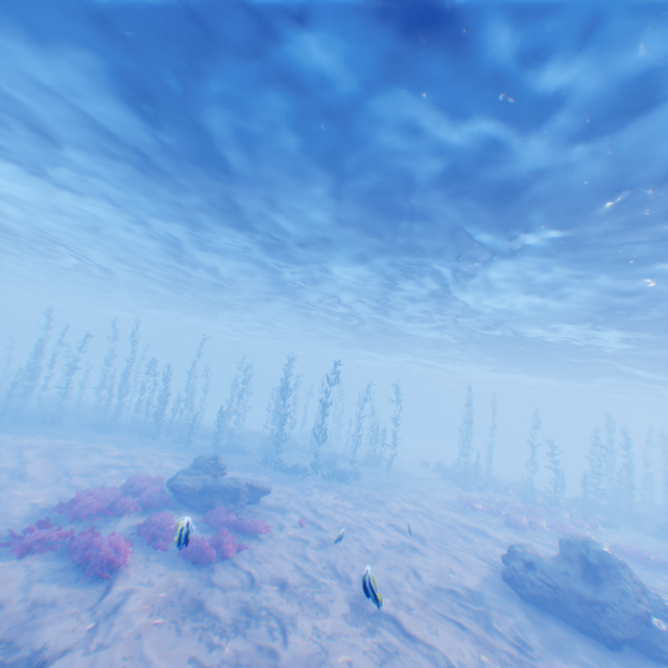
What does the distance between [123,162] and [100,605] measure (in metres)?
14.1

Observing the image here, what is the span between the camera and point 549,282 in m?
16.5

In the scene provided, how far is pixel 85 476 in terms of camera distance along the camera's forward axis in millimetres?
14938

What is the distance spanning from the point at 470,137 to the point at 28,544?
16.0 meters

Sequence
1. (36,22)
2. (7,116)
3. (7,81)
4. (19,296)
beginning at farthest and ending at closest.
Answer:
(19,296) → (7,116) → (7,81) → (36,22)

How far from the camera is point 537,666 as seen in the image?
8023 millimetres

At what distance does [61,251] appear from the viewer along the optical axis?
86.3ft

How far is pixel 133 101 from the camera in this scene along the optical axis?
383 inches

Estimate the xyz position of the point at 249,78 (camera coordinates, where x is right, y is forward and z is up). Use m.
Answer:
(-2.09, 8.31, 6.35)

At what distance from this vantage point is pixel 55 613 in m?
7.01

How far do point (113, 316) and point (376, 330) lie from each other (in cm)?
5556

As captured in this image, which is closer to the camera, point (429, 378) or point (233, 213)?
point (233, 213)

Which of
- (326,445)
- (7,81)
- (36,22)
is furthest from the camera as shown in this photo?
(326,445)

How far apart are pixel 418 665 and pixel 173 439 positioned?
22.4 meters

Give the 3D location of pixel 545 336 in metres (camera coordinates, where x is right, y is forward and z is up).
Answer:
(16.30, 25.77, -0.20)

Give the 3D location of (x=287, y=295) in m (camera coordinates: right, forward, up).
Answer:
(-3.81, 27.42, 3.13)

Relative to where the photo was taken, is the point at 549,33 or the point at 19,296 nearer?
the point at 549,33

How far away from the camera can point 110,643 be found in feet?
21.4

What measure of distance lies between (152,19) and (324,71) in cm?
383

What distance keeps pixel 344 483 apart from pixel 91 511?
14.3 metres

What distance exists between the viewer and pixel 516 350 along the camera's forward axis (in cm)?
3195

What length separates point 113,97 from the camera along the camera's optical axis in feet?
31.9
